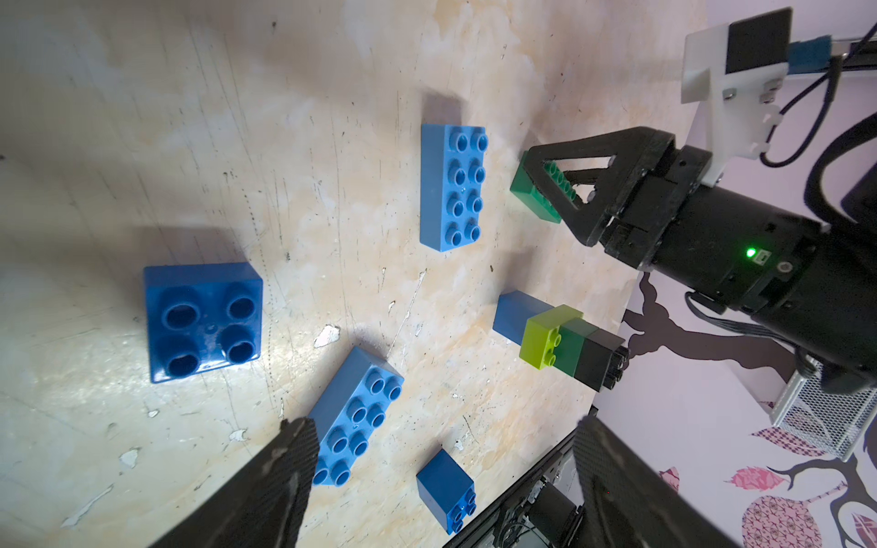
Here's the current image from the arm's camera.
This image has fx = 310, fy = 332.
**How much does the wrist need to advance for the fingertips to be even with the light blue oblong plastic brick @ 358,413, in cm?**
4.8 centimeters

**gripper has to go left to reach the light blue oblong plastic brick @ 358,413?**
yes

